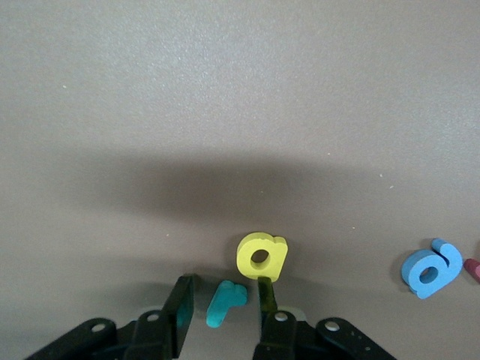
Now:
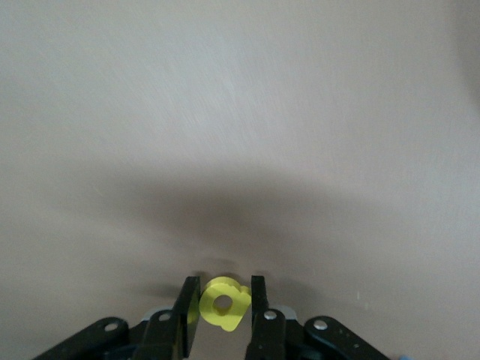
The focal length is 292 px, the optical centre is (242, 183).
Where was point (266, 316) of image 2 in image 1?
on the gripper
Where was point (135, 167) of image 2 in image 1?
[102, 51]
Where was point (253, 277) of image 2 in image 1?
on the gripper
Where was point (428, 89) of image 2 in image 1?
out of view
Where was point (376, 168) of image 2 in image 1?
[386, 18]
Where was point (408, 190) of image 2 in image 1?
[426, 42]
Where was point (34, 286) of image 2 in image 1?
[12, 211]
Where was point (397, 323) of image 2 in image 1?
[427, 203]
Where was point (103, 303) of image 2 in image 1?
[95, 220]
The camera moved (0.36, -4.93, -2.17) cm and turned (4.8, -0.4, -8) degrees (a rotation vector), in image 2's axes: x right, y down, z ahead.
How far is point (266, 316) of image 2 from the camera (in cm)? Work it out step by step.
Match in image 1: it moves with the camera, so can't triangulate
Depth ≈ 11.6 cm
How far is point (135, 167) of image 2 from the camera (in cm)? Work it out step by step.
Match in image 1: (102, 51)
Lens distortion: small
Without the rotation = (102, 51) rotated by (-4.8, 0.4, 8) degrees = (127, 63)
Parallax in y = 63 - 167 = -104 px
Pixels from centre = 63 - 183 = -120 px
Depth = (focal length * move down - pixels from centre * move ahead) / parallax = (292 * (-4.93) - (-120) * (-2.17)) / (-104) = (-1439.56 - 260.4) / (-104) = -1699.96 / (-104) = 16.3 cm
